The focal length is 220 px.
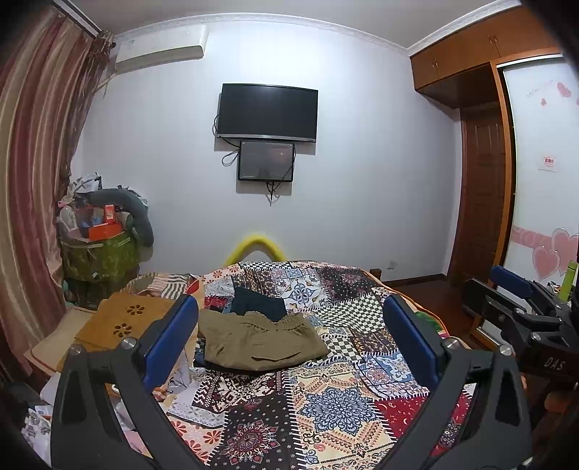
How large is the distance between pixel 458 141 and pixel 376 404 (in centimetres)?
267.7

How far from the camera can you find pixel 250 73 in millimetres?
1379

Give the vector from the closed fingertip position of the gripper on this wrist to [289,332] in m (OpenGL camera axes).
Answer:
(-0.003, -0.229, -0.423)

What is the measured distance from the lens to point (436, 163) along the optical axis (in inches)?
72.75

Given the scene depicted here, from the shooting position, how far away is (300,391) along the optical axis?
13.27 inches

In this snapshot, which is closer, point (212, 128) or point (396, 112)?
point (212, 128)

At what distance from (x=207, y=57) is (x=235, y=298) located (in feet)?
5.869

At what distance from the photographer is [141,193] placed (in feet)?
4.709

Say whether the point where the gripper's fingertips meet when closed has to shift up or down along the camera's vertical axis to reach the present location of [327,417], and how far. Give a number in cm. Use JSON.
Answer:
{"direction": "down", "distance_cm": 25.9}

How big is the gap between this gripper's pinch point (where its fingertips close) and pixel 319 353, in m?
0.426

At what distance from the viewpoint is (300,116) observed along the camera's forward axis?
1470 mm

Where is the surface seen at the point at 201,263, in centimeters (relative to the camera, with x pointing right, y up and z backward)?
(-70.2, -23.8, -165.0)

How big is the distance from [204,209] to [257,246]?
49.6 centimetres

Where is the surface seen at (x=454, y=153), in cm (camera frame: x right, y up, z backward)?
(183.2, 89.7, -187.1)

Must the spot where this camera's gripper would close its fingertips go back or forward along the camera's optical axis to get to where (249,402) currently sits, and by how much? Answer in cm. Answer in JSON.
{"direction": "forward", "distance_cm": 20.5}

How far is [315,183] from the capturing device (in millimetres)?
1673

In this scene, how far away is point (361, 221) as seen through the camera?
1.822 m

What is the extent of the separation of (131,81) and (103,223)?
123.8cm

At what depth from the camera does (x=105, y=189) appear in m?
1.199

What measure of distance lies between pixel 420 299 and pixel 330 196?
51.52 inches

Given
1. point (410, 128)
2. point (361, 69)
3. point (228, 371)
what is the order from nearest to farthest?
1. point (228, 371)
2. point (361, 69)
3. point (410, 128)

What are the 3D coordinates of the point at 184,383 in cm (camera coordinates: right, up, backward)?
(-27.6, -39.1, -43.3)

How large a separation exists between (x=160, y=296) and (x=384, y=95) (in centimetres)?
222.2

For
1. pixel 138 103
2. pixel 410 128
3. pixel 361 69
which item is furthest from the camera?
pixel 410 128

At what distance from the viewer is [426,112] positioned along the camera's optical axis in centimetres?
170.1

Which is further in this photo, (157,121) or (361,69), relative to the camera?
(361,69)
